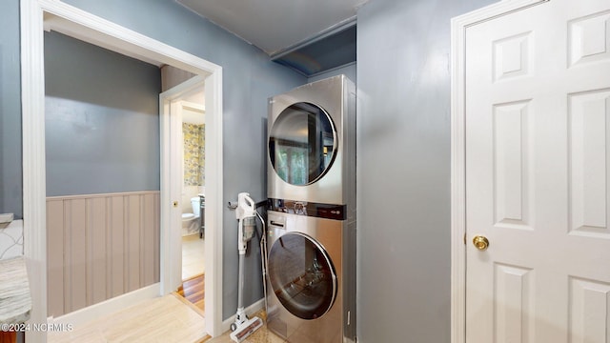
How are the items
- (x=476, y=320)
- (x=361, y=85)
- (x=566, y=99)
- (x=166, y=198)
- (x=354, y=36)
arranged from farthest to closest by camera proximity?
(x=166, y=198) → (x=354, y=36) → (x=361, y=85) → (x=476, y=320) → (x=566, y=99)

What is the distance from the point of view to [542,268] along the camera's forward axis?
39.3 inches

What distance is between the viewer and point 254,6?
149 centimetres

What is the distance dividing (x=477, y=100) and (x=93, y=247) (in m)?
3.09

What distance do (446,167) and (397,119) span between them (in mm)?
391

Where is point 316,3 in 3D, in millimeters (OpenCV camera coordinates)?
(80, -1132, 1471)

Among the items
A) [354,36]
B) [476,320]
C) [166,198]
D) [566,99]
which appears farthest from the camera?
[166,198]

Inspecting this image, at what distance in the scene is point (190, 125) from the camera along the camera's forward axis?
186 inches

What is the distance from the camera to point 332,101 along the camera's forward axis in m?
1.40

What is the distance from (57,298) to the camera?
176cm

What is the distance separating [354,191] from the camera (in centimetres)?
151

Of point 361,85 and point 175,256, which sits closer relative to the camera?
point 361,85

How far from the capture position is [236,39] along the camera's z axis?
1.85m

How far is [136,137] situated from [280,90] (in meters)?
1.55

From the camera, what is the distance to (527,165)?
1029 millimetres

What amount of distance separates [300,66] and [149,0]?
53.3 inches

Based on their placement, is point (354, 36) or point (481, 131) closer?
point (481, 131)

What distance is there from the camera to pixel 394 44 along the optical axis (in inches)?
54.1

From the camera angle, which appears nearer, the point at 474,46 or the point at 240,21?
the point at 474,46

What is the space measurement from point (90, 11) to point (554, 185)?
7.90 ft

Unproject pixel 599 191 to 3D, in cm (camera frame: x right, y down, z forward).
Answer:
(122, 8, 91)

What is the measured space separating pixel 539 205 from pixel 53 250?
3.22 meters

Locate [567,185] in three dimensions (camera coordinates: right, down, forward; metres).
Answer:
(1.15, 0.06, 0.96)
